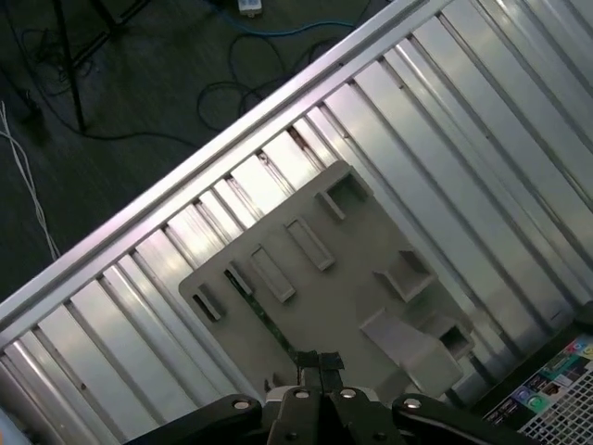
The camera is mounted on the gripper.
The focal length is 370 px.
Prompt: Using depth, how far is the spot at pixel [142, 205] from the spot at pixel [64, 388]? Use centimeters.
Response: 19 centimeters

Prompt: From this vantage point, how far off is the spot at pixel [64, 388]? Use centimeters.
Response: 35 centimeters

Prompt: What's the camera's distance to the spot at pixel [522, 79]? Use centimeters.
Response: 38 centimeters

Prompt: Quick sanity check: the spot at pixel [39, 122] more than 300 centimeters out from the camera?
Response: no

